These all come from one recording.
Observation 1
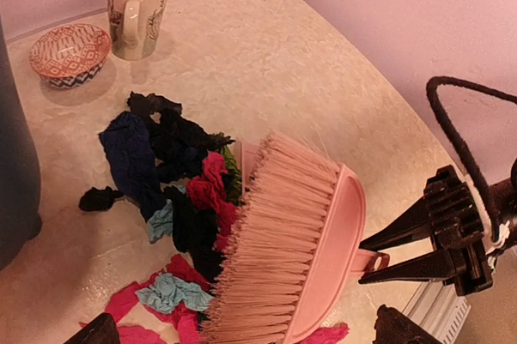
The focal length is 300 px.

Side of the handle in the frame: right.
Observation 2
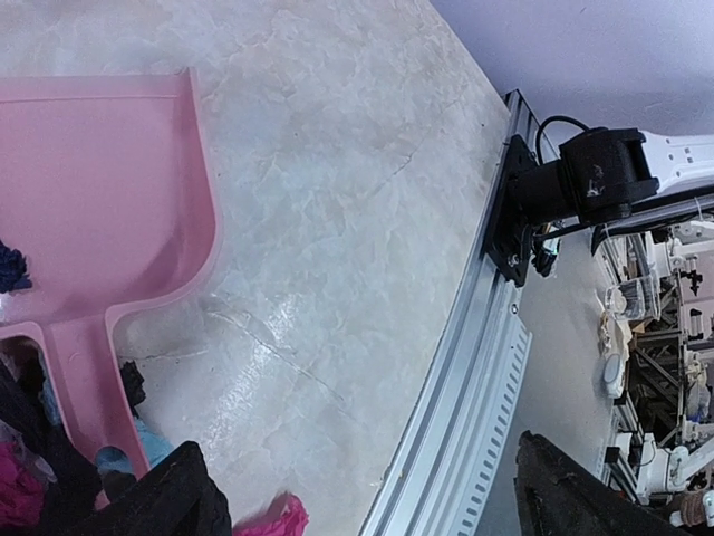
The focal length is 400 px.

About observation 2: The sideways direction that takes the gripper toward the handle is left.
